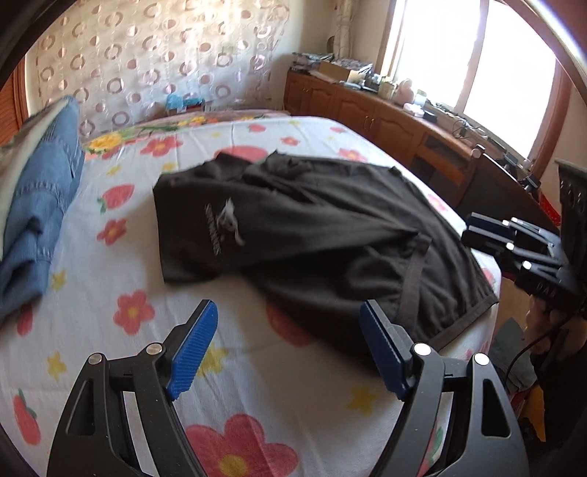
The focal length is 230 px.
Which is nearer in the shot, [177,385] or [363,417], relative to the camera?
[177,385]

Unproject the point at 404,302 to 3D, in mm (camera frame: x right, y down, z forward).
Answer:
(82, 37, 146)

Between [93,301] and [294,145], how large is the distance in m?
0.326

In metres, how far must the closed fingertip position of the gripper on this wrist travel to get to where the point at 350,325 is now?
0.041

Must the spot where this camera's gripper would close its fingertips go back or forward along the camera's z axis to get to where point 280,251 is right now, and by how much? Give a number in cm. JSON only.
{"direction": "forward", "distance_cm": 3.4}

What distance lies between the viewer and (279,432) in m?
0.105

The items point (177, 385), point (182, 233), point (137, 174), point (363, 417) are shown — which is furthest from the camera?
point (137, 174)

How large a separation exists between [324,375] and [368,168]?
0.269 meters

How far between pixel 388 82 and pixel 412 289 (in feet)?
6.011

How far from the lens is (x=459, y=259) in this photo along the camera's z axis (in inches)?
8.49

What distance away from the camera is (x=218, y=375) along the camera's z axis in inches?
4.85

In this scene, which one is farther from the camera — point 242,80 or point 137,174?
point 242,80

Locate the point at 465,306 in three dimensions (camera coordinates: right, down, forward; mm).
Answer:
(172, 55, 172)

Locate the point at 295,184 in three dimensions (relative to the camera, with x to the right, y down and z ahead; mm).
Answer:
(6, -66, 222)

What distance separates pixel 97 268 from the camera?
0.149 m

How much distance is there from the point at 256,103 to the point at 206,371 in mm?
2172

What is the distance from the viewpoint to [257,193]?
183mm

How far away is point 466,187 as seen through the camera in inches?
23.88

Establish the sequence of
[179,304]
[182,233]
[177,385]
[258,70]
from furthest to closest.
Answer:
[258,70] > [182,233] > [179,304] > [177,385]

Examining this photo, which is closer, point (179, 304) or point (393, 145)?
point (179, 304)

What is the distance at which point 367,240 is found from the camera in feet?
0.571

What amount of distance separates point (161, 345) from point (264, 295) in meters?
0.100

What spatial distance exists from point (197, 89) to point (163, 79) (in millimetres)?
325

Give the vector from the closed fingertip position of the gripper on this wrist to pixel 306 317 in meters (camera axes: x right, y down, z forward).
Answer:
(0.012, 0.010, 0.020)

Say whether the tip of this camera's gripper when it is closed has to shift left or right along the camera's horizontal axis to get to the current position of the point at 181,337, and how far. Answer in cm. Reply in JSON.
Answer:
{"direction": "left", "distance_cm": 4.2}

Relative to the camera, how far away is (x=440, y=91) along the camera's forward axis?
3.663 feet

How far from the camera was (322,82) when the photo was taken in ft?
4.739
